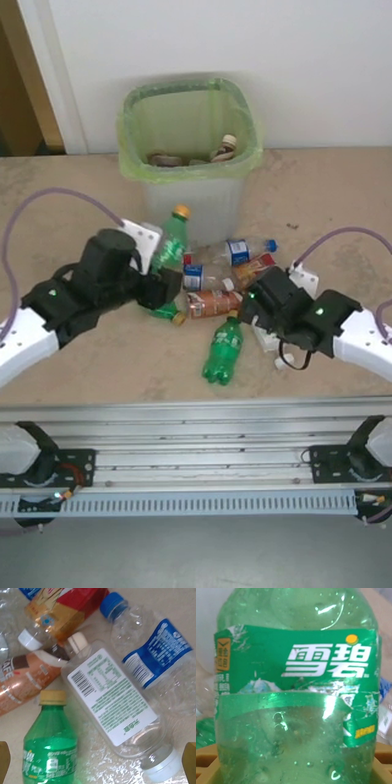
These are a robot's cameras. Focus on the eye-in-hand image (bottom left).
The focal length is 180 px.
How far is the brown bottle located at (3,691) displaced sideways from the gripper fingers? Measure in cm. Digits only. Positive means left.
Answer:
+10.7
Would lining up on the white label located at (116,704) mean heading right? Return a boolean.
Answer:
true
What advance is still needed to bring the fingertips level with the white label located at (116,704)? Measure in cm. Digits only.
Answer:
8.5
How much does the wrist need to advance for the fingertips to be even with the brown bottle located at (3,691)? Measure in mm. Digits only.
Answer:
105
